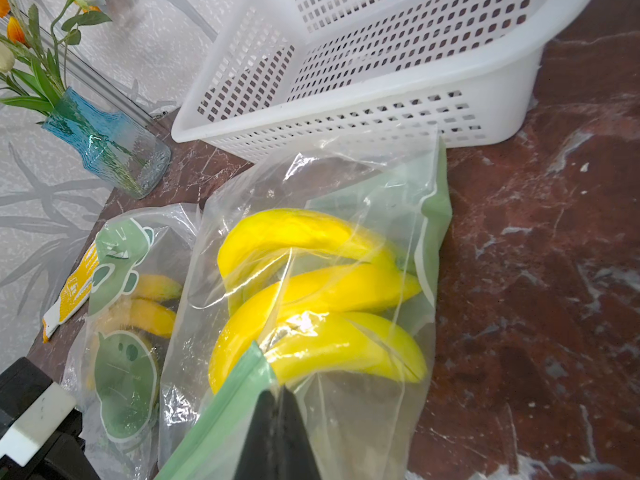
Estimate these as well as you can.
At what distance from the camera does the white basket located at (385, 40) appear? Report lengths in inches. A rough figure will do.
14 inches.
What's the planar correction from the current tool axis to the white basket located at (385, 40)? Report lengths in inches. A rough figure will do.
Just 5 inches right and 4 inches up.
In gripper-forward terms, how far away is the bag located at (145, 241) from the tips? Report lengths in inches. A rough figure will do.
12 inches ahead.
In this picture, the bag located at (145, 241) is left of the gripper or right?
It's left for the bag located at (145, 241).
